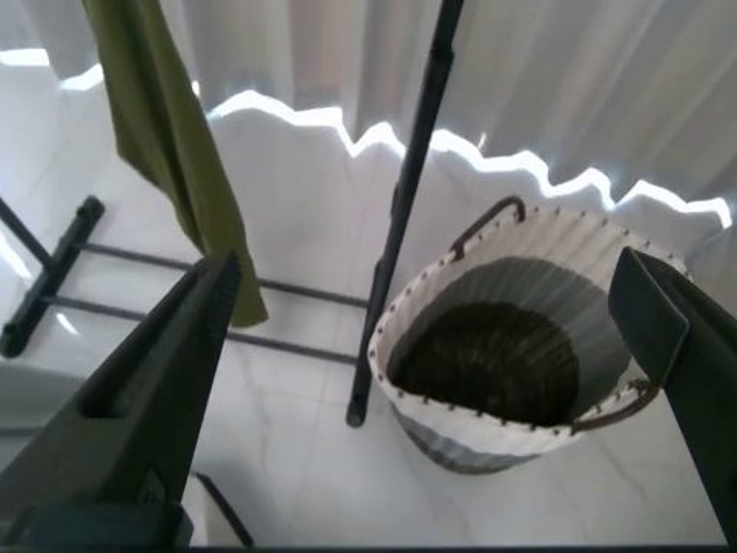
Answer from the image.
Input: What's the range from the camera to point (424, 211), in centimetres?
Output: 134.5
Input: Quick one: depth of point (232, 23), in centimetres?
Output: 125.2
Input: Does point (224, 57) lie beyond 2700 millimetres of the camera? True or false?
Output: false
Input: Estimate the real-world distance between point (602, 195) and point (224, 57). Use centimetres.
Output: 113.4
